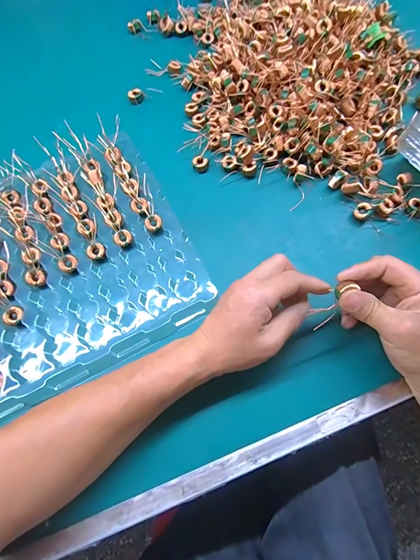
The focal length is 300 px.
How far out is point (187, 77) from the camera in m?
0.47

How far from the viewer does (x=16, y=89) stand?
93.3cm

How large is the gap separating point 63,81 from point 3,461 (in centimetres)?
118.9

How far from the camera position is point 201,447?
29.3 centimetres

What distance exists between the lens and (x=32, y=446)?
0.24m

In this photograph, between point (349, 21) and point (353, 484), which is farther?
point (349, 21)

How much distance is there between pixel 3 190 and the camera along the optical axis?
0.39m

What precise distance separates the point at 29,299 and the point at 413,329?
0.39m

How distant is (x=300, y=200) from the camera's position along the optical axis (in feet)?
1.30

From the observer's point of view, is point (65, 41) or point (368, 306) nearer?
point (368, 306)

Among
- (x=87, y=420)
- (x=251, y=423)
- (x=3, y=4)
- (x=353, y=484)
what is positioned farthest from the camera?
(x=3, y=4)

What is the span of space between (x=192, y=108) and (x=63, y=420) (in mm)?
429

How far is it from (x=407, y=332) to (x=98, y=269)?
12.68 inches

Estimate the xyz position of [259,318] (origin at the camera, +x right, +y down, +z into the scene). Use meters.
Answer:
(0.043, 0.033, 0.261)

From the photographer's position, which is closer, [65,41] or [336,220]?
[336,220]

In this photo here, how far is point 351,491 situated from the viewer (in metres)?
0.34

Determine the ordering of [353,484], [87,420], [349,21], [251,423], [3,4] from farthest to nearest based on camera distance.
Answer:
[3,4], [349,21], [353,484], [251,423], [87,420]

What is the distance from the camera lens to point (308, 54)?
0.42 meters

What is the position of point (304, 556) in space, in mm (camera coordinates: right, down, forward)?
(107, 312, 342)

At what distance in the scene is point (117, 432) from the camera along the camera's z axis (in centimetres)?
25.7

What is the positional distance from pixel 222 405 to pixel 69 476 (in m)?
0.14

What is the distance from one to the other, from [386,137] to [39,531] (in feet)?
1.92

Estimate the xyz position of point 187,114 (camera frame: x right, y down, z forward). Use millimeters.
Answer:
(-33, -245, 450)
